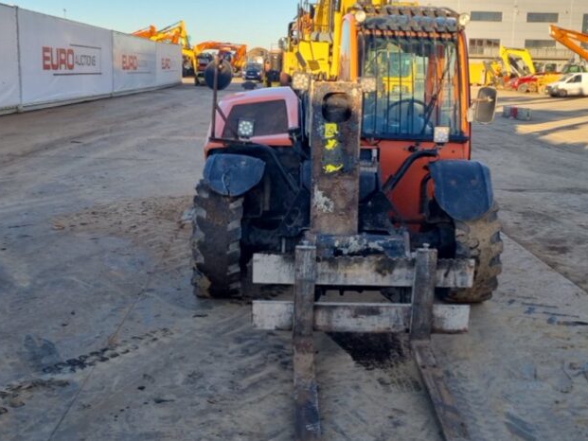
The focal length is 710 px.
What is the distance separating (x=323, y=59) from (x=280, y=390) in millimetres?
11190

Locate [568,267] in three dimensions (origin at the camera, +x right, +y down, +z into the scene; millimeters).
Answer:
(2916, 498, 7449)

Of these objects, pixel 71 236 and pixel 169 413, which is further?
pixel 71 236

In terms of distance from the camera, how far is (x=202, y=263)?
5.66 metres

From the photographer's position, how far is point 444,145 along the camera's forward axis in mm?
6493

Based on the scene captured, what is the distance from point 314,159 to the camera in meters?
4.89

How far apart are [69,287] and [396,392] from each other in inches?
128

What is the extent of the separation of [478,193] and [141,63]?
1378 inches

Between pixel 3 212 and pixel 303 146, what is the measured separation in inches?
183

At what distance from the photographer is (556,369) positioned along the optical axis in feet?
15.9

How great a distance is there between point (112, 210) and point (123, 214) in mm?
287

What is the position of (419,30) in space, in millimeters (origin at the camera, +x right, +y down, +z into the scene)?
(1180, -1779, 6621)

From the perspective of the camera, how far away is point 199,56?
51.8 metres

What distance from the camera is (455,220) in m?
5.58

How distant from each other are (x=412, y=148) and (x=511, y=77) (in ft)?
155

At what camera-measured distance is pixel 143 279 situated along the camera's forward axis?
659 cm

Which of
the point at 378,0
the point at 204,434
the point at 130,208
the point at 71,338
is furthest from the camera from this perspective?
the point at 378,0

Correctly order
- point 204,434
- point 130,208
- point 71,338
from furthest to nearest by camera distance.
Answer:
point 130,208
point 71,338
point 204,434

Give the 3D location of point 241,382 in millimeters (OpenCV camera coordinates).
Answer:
(-331, 1034, 4543)

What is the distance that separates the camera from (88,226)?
8564 millimetres

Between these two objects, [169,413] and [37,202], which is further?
[37,202]

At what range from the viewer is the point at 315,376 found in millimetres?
4611

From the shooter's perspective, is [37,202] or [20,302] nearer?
[20,302]
